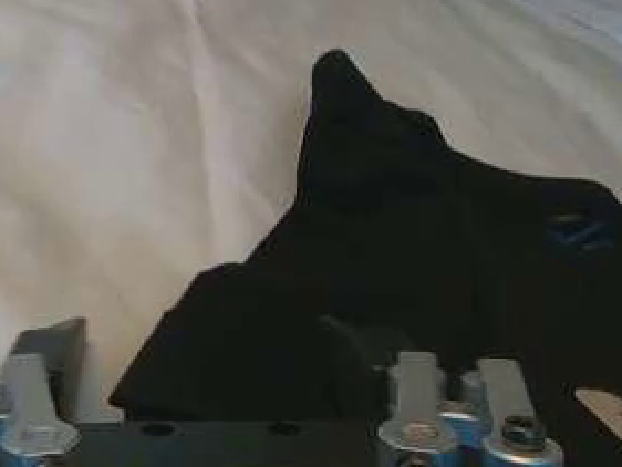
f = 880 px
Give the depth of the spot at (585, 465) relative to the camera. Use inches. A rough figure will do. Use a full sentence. From the viewpoint of this photo, the spot at (585, 465) is 12 in away.
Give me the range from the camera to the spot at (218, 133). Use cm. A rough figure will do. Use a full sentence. Along the camera's viewing axis, the spot at (218, 133) is 38 cm out.
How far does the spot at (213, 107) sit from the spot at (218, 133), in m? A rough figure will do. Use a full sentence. The distance separating the spot at (218, 133) and the spot at (213, 107) is roughly 0.03 m.
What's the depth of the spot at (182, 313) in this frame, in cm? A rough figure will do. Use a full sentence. The spot at (182, 313) is at a depth of 23 cm.
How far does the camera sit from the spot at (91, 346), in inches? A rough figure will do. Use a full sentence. The depth of the spot at (91, 346) is 9 in.
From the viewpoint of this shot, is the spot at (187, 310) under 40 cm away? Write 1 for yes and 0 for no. 1
